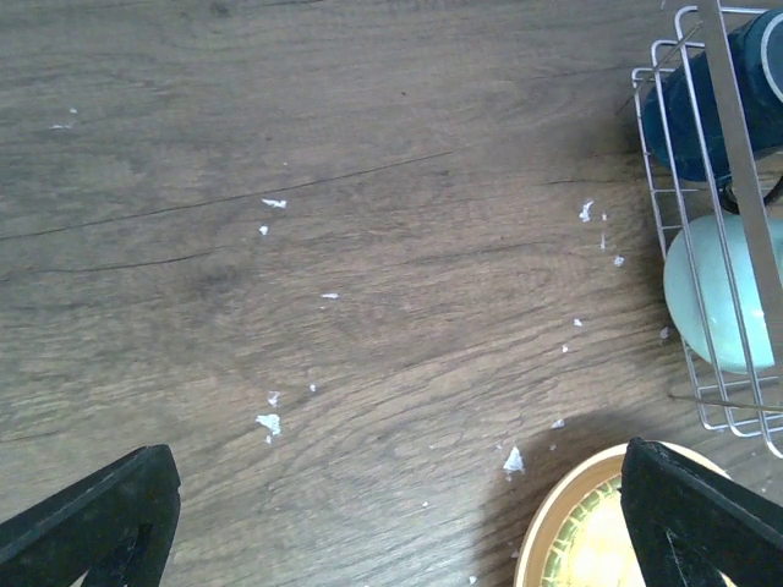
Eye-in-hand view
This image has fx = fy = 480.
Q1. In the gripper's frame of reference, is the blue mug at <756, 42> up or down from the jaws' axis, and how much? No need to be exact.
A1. In the eye-in-hand camera, the up/down gap between the gripper's aim and the blue mug at <756, 42> is 91 millimeters up.

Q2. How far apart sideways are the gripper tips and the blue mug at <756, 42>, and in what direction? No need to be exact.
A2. The lateral offset of the blue mug at <756, 42> from the gripper fingertips is 216 millimeters right.

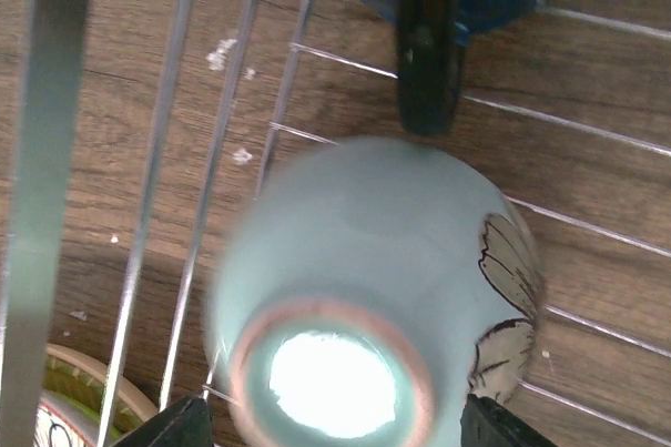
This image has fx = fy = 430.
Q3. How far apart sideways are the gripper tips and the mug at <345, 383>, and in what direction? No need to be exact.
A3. The lateral offset of the mug at <345, 383> from the gripper fingertips is 2 millimeters right.

